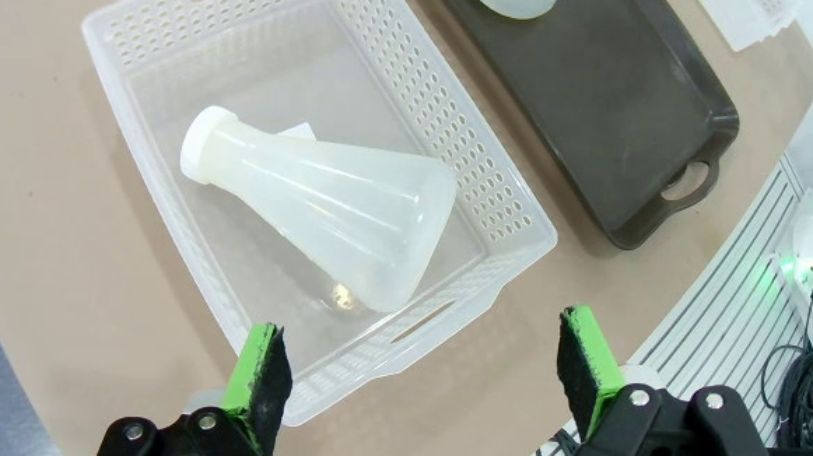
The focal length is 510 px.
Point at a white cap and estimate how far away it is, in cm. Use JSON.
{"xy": [213, 116], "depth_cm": 30.9}
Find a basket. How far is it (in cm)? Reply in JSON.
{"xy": [307, 37], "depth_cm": 40.0}
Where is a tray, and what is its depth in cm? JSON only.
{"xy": [617, 90], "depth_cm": 48.5}
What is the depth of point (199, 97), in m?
0.362
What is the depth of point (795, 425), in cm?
60.6
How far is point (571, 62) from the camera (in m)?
0.475
